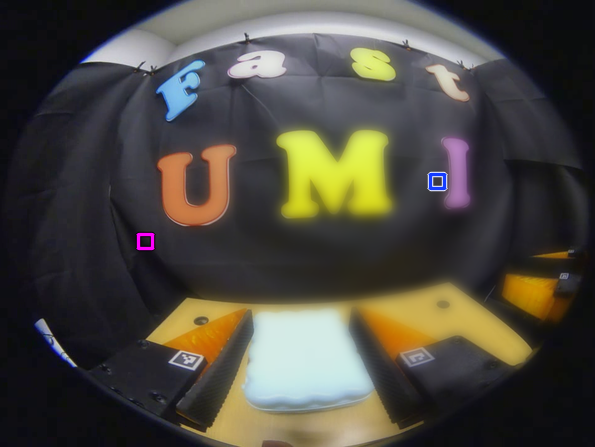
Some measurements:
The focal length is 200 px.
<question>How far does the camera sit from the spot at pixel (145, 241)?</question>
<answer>About 599 millimetres</answer>
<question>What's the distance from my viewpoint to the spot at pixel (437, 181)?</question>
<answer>About 526 millimetres</answer>
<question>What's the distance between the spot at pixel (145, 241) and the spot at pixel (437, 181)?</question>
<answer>About 1082 millimetres</answer>
